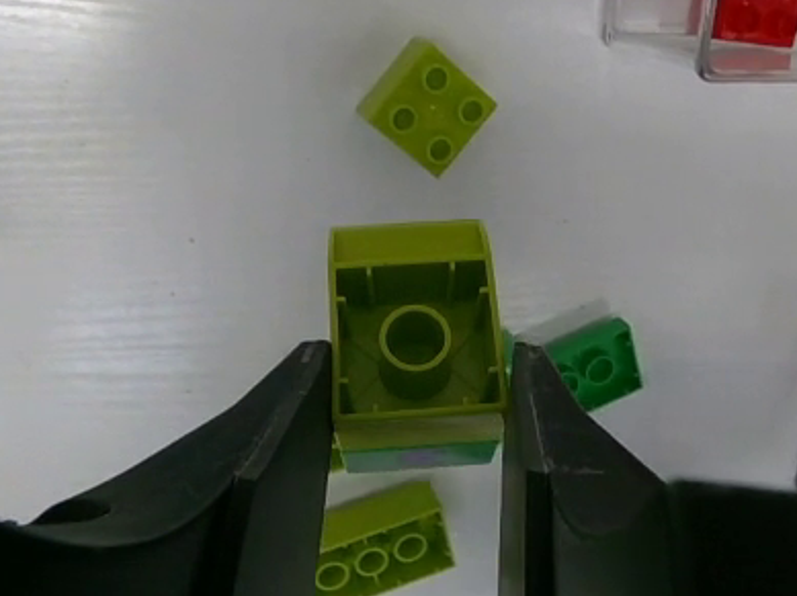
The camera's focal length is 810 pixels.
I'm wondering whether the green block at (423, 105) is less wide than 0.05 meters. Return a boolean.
True

